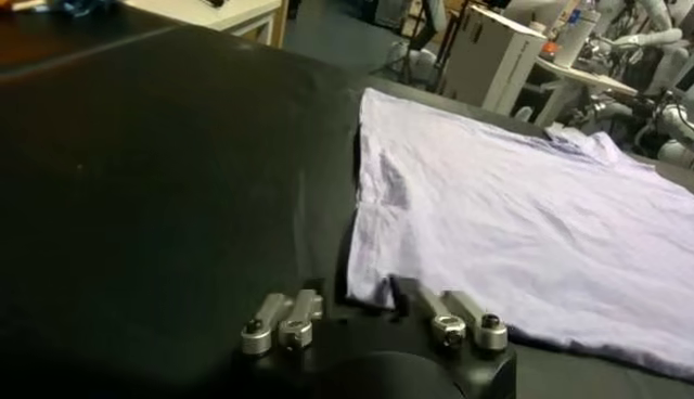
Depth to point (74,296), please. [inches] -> I'd estimate 7.1 in.
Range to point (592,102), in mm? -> It's 1970 mm away.
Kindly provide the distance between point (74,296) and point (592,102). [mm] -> 2416 mm
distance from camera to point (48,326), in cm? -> Point (48,326) sits about 16.6 cm away.
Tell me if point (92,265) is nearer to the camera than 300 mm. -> yes
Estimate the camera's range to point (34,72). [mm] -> Point (34,72) sits about 355 mm away.
